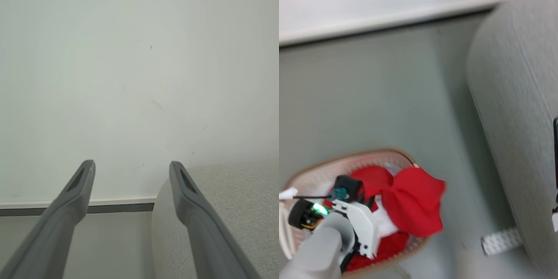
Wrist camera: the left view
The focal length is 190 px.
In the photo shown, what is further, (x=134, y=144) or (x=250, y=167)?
(x=134, y=144)

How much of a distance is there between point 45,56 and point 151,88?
0.314 m

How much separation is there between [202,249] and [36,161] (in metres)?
0.710

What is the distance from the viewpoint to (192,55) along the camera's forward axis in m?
0.556

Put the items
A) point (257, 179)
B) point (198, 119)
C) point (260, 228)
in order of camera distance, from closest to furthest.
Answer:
point (260, 228) < point (257, 179) < point (198, 119)

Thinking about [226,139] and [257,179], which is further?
[226,139]

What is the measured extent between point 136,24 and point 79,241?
70.3cm

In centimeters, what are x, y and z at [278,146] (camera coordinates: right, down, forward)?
(49.4, 2.4, 67.5)

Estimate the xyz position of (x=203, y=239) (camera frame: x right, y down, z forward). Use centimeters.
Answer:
(2.3, 3.6, 6.5)

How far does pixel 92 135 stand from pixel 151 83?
25.3 cm

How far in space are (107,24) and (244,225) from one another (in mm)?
550

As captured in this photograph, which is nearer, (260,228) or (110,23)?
(260,228)

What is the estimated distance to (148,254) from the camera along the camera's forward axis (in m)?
0.585

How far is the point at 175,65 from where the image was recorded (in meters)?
0.563

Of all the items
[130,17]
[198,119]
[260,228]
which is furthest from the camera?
[198,119]

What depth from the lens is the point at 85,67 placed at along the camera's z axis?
55.5cm

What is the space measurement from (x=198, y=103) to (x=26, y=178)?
66.0 cm

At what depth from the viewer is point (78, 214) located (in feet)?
0.268

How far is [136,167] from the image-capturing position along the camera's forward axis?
686mm

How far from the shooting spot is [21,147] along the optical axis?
0.635 meters

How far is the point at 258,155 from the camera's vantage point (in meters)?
0.686

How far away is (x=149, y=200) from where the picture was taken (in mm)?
734

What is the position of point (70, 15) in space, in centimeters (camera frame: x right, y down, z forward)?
(-18.0, -32.4, 50.7)
